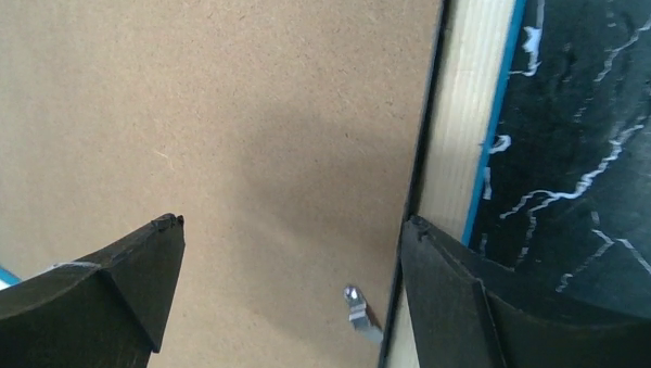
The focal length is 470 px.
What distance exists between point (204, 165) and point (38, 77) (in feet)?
0.36

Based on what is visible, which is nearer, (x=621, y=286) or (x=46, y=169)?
(x=621, y=286)

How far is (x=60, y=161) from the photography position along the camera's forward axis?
0.25 m

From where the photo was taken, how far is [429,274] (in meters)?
0.12

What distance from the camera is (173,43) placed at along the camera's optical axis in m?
0.19

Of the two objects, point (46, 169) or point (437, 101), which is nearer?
point (437, 101)

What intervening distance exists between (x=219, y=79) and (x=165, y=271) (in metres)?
0.08

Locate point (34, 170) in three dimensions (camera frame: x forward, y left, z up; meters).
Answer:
(0.267, 0.170, 0.008)

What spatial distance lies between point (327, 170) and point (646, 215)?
100 millimetres

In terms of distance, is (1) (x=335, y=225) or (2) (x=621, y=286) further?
(1) (x=335, y=225)

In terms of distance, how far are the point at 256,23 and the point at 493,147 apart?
0.300ft

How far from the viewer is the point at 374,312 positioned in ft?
0.61

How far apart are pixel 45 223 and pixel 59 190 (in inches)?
1.40

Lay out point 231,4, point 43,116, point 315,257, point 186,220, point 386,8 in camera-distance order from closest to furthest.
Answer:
point 386,8, point 231,4, point 315,257, point 186,220, point 43,116

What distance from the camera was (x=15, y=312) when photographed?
0.07 meters

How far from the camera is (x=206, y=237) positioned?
0.712 ft

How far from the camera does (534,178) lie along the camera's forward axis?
0.493 feet

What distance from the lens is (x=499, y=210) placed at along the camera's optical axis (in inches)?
6.26

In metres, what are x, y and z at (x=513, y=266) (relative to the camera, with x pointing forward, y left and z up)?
(0.164, -0.065, -0.028)

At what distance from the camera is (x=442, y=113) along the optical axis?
0.15 m

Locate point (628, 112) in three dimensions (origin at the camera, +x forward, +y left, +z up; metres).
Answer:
(0.132, -0.085, 0.020)

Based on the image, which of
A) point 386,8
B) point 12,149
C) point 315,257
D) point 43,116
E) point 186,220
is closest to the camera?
point 386,8

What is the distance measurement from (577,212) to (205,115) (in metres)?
0.14
